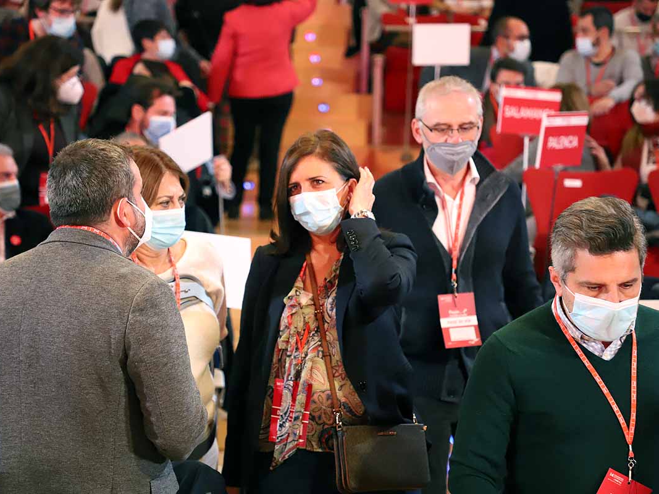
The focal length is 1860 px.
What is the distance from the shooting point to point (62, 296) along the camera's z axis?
160 inches

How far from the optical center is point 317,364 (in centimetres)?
546

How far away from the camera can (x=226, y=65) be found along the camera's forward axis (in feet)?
46.3

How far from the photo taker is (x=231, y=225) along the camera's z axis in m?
14.0

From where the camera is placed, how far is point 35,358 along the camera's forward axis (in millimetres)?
4065

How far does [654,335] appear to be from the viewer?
446cm

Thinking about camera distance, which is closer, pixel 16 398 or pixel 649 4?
pixel 16 398

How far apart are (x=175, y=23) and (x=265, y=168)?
237cm

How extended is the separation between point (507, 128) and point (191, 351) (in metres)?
5.58

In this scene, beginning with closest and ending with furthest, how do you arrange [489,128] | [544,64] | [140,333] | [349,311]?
[140,333] < [349,311] < [489,128] < [544,64]

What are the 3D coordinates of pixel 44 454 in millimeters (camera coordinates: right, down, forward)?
(-632, 461, 4116)

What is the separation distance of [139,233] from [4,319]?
511 mm

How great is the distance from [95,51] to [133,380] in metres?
11.2

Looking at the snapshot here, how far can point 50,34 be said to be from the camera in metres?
11.3

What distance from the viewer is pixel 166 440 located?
4196 millimetres

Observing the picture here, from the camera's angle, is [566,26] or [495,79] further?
[566,26]

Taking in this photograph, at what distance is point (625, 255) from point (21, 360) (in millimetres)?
1391

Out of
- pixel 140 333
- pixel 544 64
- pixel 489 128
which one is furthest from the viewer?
pixel 544 64

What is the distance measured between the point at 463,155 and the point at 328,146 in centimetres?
95

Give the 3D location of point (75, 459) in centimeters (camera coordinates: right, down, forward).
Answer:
(-57, 47, 413)

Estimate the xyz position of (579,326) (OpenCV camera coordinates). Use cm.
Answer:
(58, 19, 436)

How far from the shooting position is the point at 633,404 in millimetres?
4303
